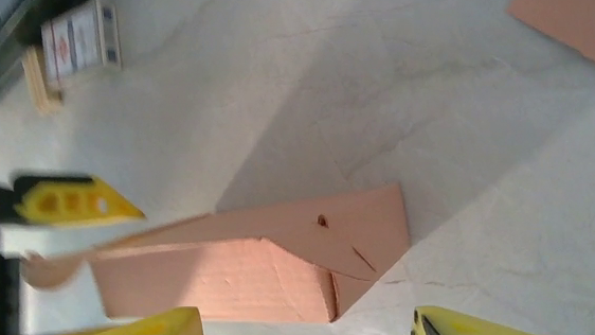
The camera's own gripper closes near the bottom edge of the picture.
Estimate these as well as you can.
how far the paper box seen at [293, 276] from gripper fingers
[cm] Close to 7.2 centimetres.
